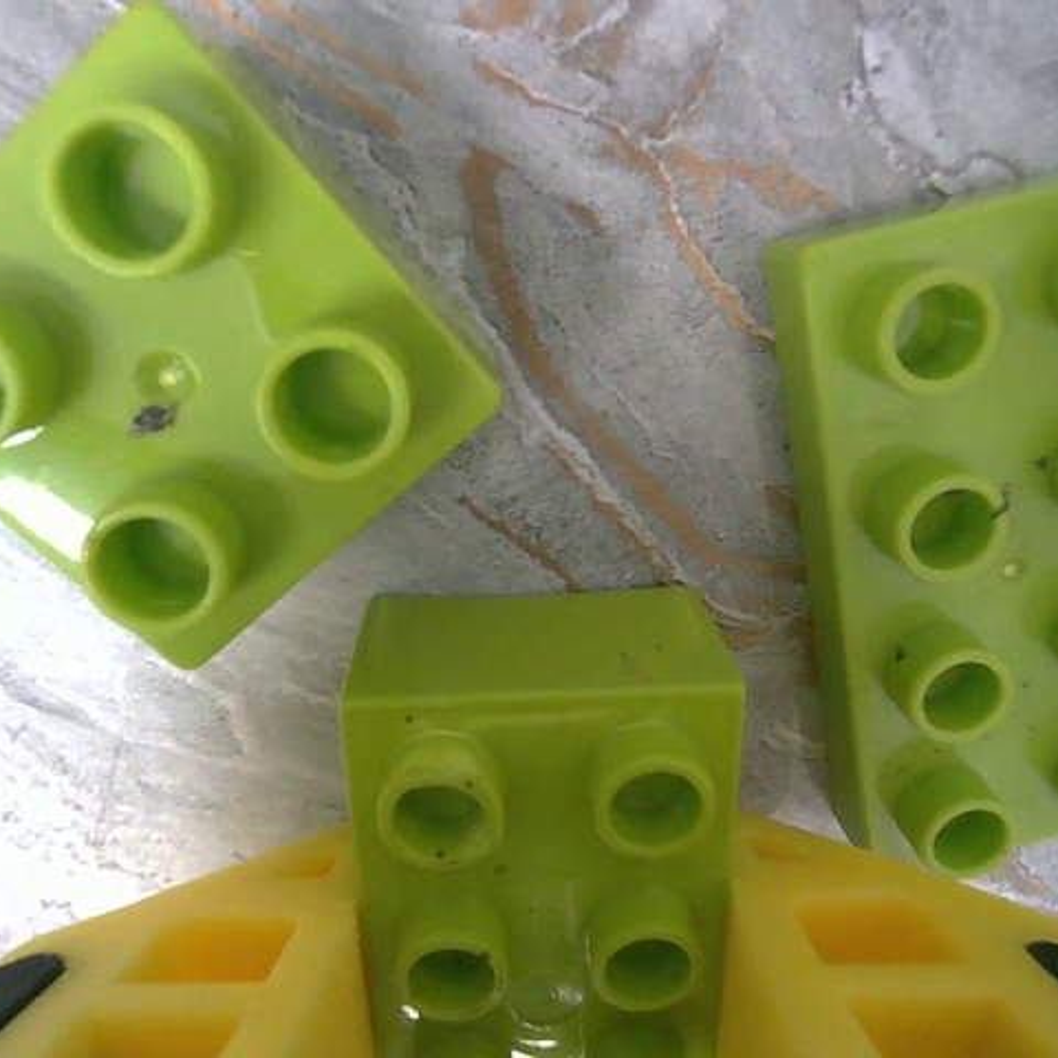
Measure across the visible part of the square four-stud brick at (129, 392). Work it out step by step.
Real span ≈ 3.2 cm
Edges: (4, 519), (329, 193)
Apparent span = √((329 - 4)² + (519 - 193)²) = 460 px
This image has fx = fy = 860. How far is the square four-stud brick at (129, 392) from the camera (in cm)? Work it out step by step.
Distance from the camera = focal length · real span / apparent span = 860 · 3.2 / 460 = 6.0 cm
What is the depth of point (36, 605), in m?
0.080
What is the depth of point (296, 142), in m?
0.061
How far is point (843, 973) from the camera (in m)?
0.060
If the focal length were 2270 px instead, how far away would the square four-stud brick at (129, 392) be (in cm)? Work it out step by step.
Distance from the camera = focal length · real span / apparent span = 2270 · 3.2 / 460 = 15.8 cm
